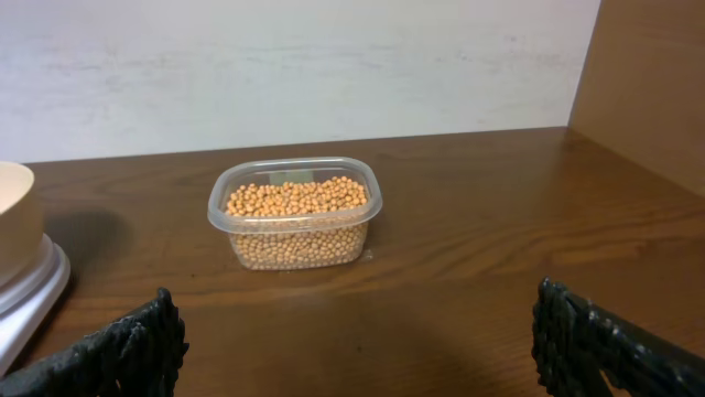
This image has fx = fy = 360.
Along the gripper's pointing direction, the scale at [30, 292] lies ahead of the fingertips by 15.6 cm.
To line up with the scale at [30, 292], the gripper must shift left.
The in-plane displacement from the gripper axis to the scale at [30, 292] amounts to 26.0 cm left and 11.9 cm down.
